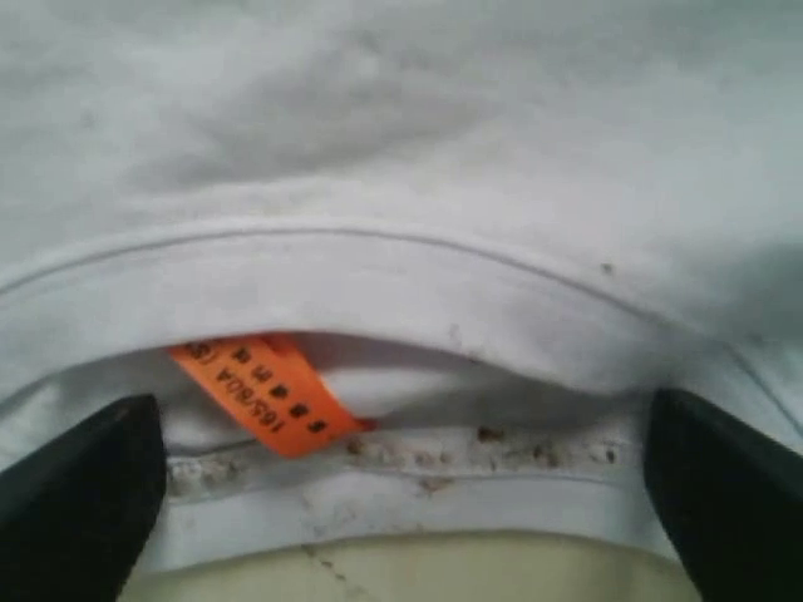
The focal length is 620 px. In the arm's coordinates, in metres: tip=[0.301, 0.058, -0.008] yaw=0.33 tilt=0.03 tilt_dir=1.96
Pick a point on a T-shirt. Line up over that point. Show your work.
T-shirt: pixel (515, 213)
Where the gripper would land: (407, 430)
Error right in the image ≈ 0.019 m
Error up in the image ≈ 0.043 m
Image right, in the arm's axes = (cos(yaw), sin(yaw)) = (cos(0.33), sin(0.33)) = (0.946, 0.324)
Image up, in the arm's axes = (-sin(yaw), cos(yaw)) = (-0.324, 0.946)
Move = error right · image right + error up · image up = 0.019 · (0.946, 0.324) + 0.043 · (-0.324, 0.946) = (0.004, 0.047) m
Goal = tip + move = (0.301, 0.058) + (0.004, 0.047) = (0.305, 0.105) m
Distance to move = √(0.004² + 0.047²) = 0.047 m
Already lined up (within 0.02 m)? 0.047 ≥ 0.02, so no
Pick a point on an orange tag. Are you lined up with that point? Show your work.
Orange tag: pixel (257, 376)
Where the gripper would land: (407, 430)
Error right in the image ≈ -0.027 m
Error up in the image ≈ 0.016 m
Image right, in the arm's axes = (cos(yaw), sin(yaw)) = (cos(0.33), sin(0.33)) = (0.946, 0.324)
Image up, in the arm's axes = (-sin(yaw), cos(yaw)) = (-0.324, 0.946)
Move = error right · image right + error up · image up = -0.027 · (0.946, 0.324) + 0.016 · (-0.324, 0.946) = (-0.031, 0.006) m
Goal = tip + move = (0.301, 0.058) + (-0.031, 0.006) = (0.270, 0.064) m
Distance to move = √((-0.031)² + 0.006²) = 0.032 m
Lined up (within 0.02 m)? 0.032 ≥ 0.02, so no
